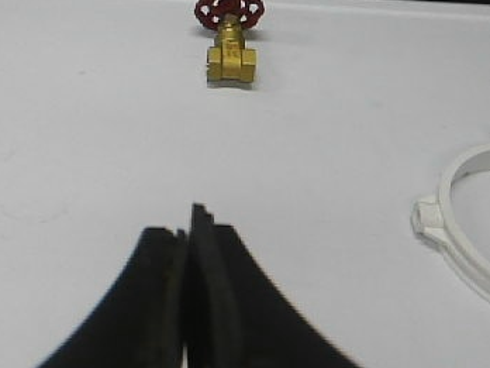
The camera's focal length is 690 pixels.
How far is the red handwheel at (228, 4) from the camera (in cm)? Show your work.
Physical size ≈ 5.0 cm
Opposite edges: (196, 6), (262, 3)
Size in pixels = √((262 - 196)² + (6 - 3)²) = 66 px
Distance from the camera = focal length · physical size / size in pixels = 690 · 5.0 / 66 = 52.3 cm
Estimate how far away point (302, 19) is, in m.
0.560
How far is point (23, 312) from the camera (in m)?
0.357
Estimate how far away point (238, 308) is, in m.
0.091
